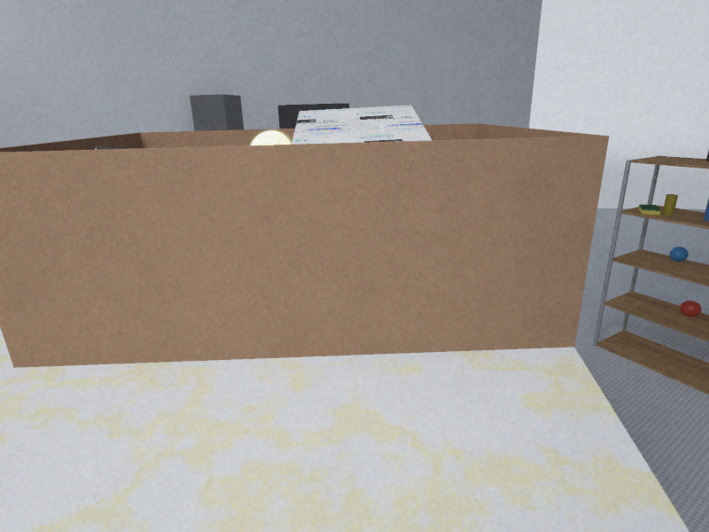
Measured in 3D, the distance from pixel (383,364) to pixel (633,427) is 159.2 cm.
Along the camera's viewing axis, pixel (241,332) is 45.6 cm out.
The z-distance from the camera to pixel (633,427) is 159.7 cm.
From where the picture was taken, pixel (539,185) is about 41.4 cm away.
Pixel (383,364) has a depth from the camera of 45.0 cm.
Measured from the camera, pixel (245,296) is 44.3 cm away.
